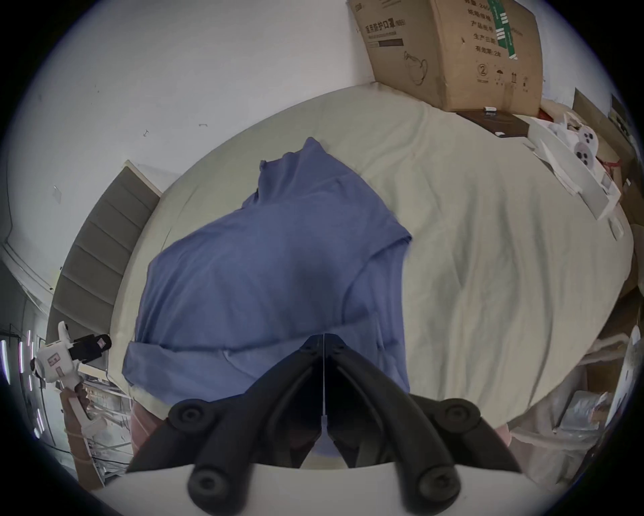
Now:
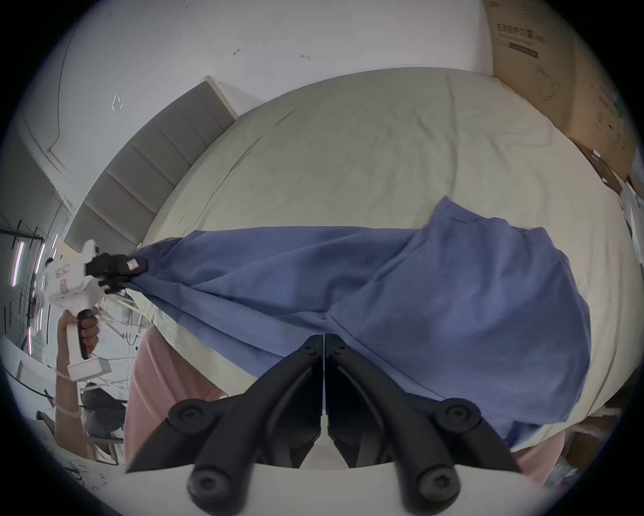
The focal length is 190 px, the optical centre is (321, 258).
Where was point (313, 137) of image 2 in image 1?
[203, 222]
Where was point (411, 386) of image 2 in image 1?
hidden
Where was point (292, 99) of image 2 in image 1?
[198, 172]
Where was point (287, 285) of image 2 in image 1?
[189, 355]
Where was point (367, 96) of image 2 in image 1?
[246, 161]
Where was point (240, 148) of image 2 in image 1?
[161, 236]
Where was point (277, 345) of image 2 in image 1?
[192, 393]
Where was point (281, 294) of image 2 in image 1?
[189, 361]
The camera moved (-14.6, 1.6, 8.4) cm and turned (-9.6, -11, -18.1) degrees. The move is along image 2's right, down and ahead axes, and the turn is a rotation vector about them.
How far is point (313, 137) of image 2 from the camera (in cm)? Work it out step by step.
Match in image 1: (203, 222)
Lens distortion: too large to triangulate
Estimated depth ≈ 34.7 cm
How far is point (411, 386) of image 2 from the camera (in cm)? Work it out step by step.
Match in image 1: hidden, so can't triangulate
Estimated depth ≈ 11.9 cm
